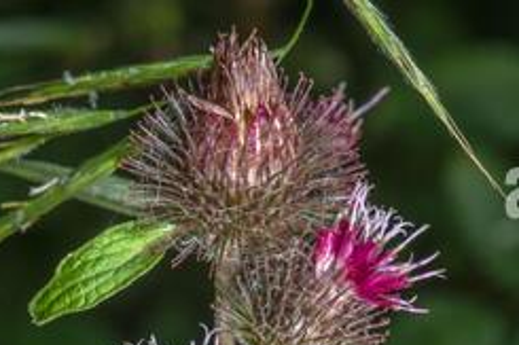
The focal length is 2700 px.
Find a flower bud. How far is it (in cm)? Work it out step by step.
Pixel: (246, 155)
Edge pixels: (140, 183), (359, 125)
Span in the image = sqrt((359 - 140)^2 + (183 - 125)^2) = 227 px
Actual span: about 2.6 cm
Depth = focal length * actual span / span in the image = 2700 * 2.6 / 227 = 30.9 cm
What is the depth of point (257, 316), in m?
0.314
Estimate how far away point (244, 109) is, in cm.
30.7
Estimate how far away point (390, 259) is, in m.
0.322
